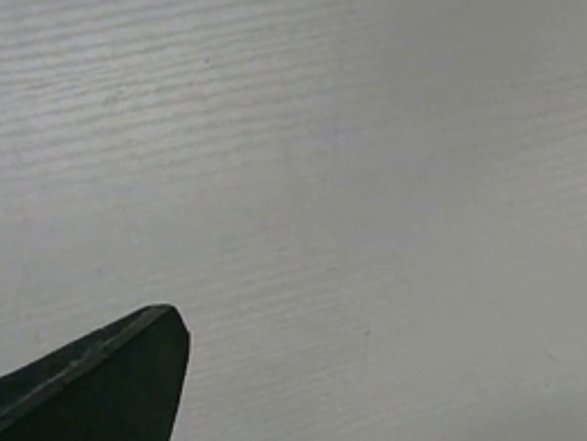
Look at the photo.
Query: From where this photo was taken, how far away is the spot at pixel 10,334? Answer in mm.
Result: 318 millimeters
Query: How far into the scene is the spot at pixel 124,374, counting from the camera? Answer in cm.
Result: 13 centimeters
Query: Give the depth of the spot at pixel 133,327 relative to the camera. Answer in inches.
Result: 5 inches
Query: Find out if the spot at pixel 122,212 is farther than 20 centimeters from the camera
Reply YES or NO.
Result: YES
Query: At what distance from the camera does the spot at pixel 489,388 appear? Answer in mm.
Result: 309 millimeters
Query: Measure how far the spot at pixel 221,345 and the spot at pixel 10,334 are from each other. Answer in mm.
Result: 70 millimeters
